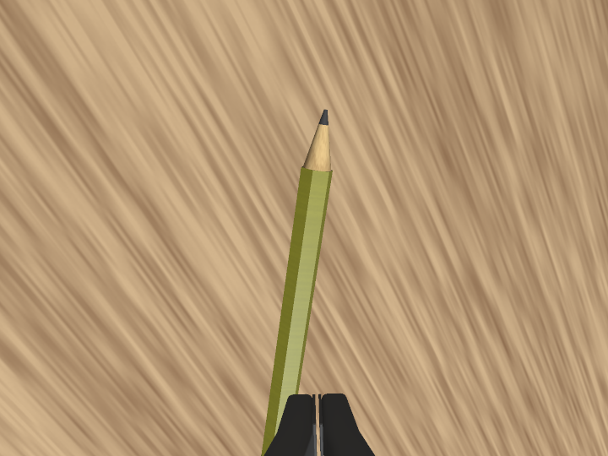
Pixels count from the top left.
Query: Judging from the image, how far is the spot at pixel 507,200 from the pencil at 300,276?
Result: Going straight from the spot at pixel 507,200 to the pencil at 300,276 covers 8.5 centimeters.
Query: What's the distance from my viewpoint to the spot at pixel 92,450?
Result: Looking through the camera, the spot at pixel 92,450 is about 17.0 centimeters away.
Query: Camera distance of the pencil at 300,276?
Result: From where the picture was taken, the pencil at 300,276 is about 16.1 centimeters away.
Query: How much greater is the camera distance to the spot at pixel 507,200 than to the spot at pixel 79,67?
Result: Along the optical axis, the spot at pixel 507,200 is offset behind the spot at pixel 79,67 by 4.8 centimeters.
Query: how far is the spot at pixel 472,189 from the spot at pixel 79,67 in real life
Result: Taking depth into account, the spot at pixel 79,67 and the spot at pixel 472,189 are 13.4 centimeters apart.
Query: Is the separation between the spot at pixel 133,45 and the camera under 9 centimeters? True or false?
Result: false
